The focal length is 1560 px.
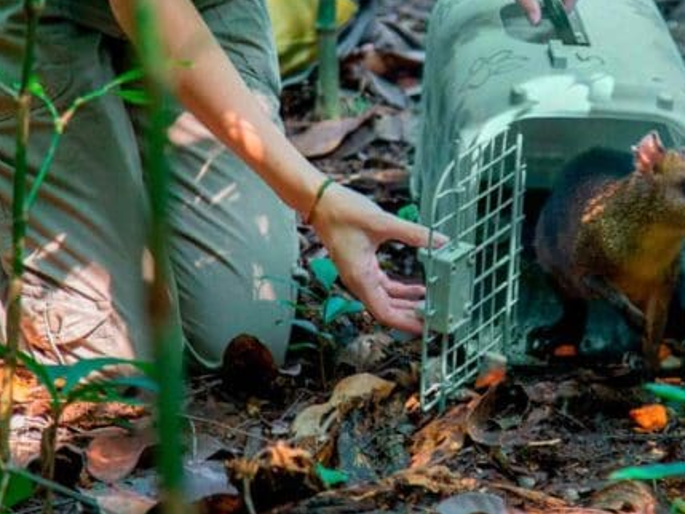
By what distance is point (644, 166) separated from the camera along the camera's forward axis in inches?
147

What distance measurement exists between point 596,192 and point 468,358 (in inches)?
29.0

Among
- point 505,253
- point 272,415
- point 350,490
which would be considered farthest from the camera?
point 505,253

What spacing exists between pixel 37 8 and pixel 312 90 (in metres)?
3.30

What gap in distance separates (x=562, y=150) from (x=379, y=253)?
0.63 meters

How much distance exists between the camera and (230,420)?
3396 mm

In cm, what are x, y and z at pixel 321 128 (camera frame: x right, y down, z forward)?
(-7, -42, 506)

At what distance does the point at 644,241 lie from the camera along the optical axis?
3870mm

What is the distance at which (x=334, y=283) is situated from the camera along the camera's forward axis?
3935 millimetres

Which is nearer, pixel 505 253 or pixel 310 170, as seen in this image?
pixel 310 170

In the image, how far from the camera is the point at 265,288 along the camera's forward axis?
12.6ft

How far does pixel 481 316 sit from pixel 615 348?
0.40 meters

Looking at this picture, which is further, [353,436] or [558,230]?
[558,230]

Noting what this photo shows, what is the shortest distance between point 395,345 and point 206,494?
4.00 ft

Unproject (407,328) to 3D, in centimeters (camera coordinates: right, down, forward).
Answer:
(13, 15, 321)

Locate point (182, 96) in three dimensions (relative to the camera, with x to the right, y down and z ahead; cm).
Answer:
(-32, -32, 312)

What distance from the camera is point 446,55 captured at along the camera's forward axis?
411cm

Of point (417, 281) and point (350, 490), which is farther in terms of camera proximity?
point (417, 281)

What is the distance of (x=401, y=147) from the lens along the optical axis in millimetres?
5082

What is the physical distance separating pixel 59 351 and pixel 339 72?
7.18 feet

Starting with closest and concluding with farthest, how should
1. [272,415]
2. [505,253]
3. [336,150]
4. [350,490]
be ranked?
[350,490], [272,415], [505,253], [336,150]

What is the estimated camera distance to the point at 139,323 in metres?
3.67

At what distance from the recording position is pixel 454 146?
3.67m
